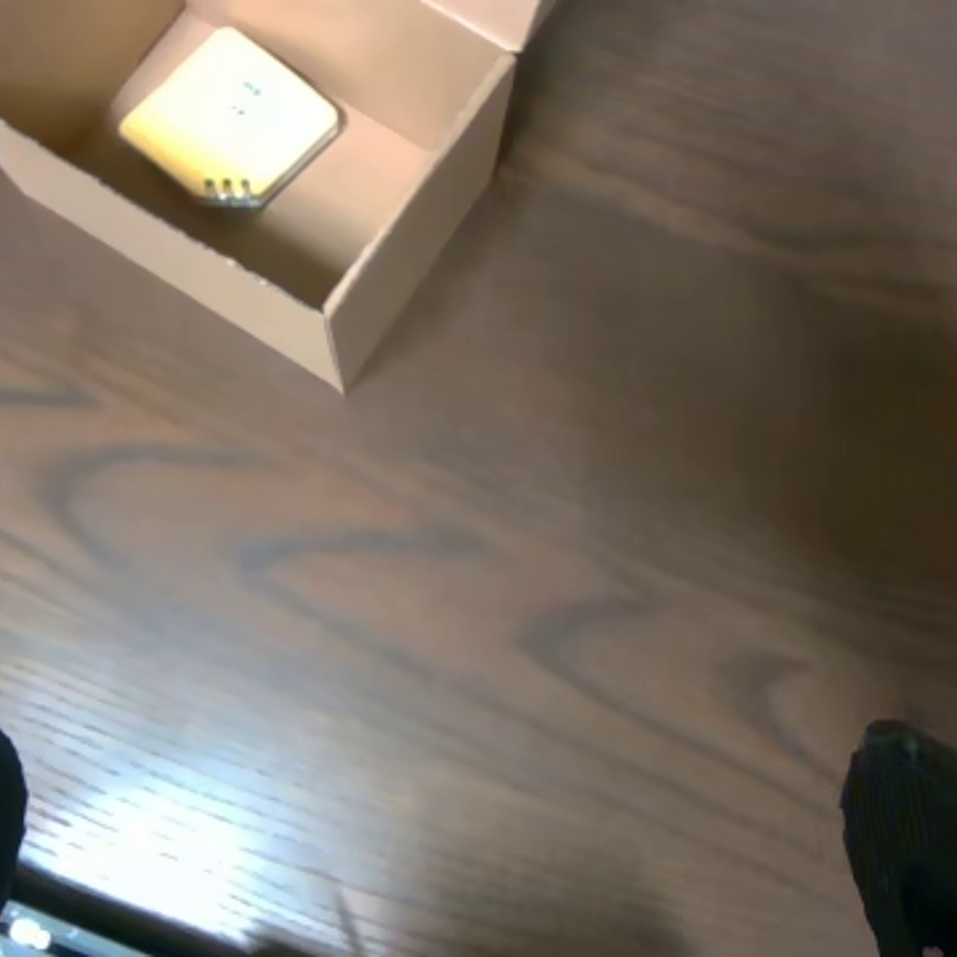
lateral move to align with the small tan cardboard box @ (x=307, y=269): Left by 5.8 centimetres.
